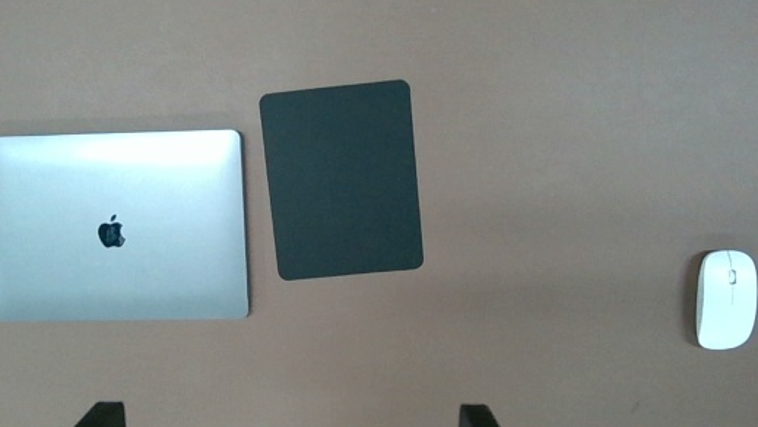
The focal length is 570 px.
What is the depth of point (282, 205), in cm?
63.3
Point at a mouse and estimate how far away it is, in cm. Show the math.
Pixel: (726, 299)
Edge pixels: (726, 250), (726, 348)
Size in pixels = 348 - 250 = 98 px
Real size ≈ 11.2 cm
Distance = focal length · real size / size in pixels = 570 · 11.2 / 98 = 65.1 cm
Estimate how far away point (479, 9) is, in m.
0.600
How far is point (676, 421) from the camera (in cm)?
65.6
